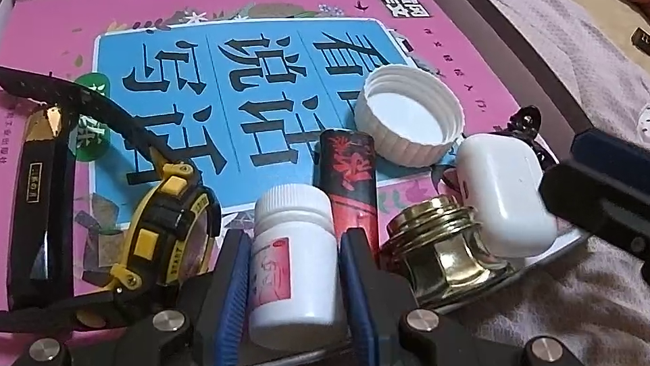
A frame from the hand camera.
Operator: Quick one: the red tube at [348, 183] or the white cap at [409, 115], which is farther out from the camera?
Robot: the white cap
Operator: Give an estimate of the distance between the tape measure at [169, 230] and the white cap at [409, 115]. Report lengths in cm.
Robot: about 12.5 cm
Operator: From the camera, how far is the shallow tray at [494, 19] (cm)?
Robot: about 24.0 cm
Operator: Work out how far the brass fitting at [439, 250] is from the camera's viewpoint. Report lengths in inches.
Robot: about 4.7 in
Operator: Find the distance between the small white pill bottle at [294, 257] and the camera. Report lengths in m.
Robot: about 0.105 m
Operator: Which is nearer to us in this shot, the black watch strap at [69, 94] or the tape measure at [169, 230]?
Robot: the tape measure
